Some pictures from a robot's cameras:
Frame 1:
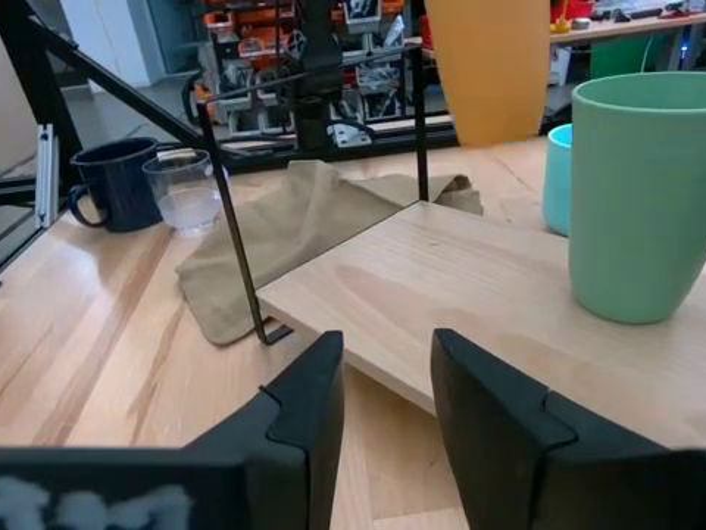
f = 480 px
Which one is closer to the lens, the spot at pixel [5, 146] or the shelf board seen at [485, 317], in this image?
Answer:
the shelf board seen at [485, 317]
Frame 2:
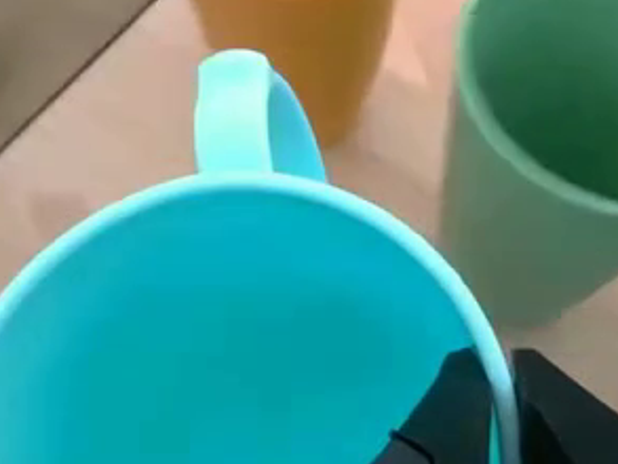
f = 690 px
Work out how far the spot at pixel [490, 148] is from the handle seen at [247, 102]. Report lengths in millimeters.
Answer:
approximately 60mm
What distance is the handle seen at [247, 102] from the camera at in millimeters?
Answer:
approximately 121mm
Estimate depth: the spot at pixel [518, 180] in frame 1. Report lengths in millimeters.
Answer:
approximately 583mm
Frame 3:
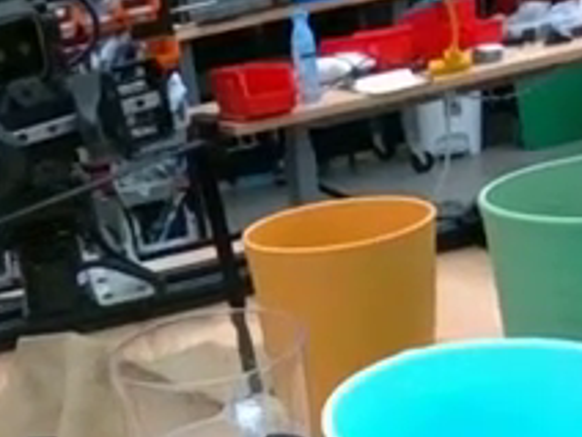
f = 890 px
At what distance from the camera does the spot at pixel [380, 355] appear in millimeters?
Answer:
approximately 354mm
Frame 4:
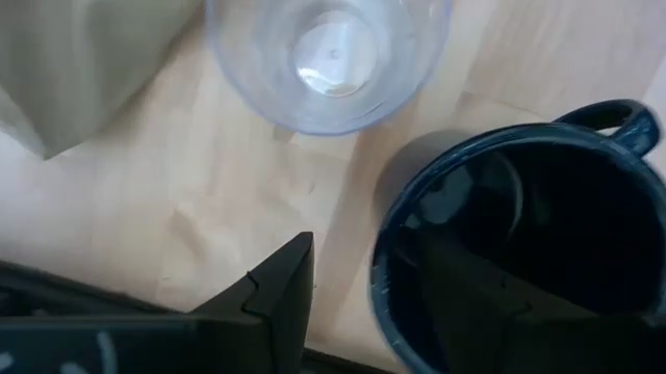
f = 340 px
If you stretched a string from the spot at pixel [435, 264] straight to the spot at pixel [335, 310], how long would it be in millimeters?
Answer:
approximately 138mm
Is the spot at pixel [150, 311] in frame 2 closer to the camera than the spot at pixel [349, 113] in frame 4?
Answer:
yes
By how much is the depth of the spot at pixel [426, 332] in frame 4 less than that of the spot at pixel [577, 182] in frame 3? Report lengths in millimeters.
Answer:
204mm
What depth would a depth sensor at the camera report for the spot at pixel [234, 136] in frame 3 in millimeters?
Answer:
approximately 2266mm
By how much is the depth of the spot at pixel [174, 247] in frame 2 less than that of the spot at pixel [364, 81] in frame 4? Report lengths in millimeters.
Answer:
64mm
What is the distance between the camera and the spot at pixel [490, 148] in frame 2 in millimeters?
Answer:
approximately 153mm
